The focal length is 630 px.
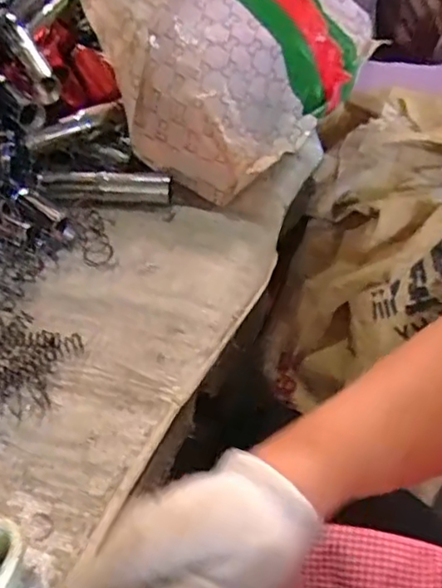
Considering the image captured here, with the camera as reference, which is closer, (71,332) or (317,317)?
(71,332)

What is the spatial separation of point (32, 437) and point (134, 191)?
0.27 m

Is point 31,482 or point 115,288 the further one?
point 115,288

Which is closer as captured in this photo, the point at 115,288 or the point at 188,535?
the point at 188,535

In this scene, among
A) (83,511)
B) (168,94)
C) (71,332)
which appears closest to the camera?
(83,511)

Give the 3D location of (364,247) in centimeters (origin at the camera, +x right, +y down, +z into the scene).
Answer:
(15.7, -4.9, 71.4)

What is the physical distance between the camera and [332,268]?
0.71 meters

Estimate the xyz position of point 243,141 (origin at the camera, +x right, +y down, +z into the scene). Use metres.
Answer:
(0.019, -0.131, 0.568)

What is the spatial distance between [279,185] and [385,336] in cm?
22.1

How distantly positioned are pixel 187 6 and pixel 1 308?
311mm

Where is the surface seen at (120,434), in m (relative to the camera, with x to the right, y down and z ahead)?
(-0.066, 0.092, 0.406)

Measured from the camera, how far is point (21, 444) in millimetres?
403

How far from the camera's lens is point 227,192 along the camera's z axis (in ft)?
1.92

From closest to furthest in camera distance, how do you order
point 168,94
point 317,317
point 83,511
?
point 83,511 < point 168,94 < point 317,317

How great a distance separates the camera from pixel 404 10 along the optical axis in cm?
152.3

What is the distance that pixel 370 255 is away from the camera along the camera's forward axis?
0.71m

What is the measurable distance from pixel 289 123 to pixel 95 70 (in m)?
0.21

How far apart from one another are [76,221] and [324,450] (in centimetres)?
36.8

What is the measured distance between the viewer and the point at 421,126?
2.534 ft

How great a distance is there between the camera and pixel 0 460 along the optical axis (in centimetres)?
39.3

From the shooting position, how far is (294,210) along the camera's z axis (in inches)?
29.31

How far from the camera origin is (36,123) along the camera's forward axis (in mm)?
611

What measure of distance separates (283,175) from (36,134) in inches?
9.60
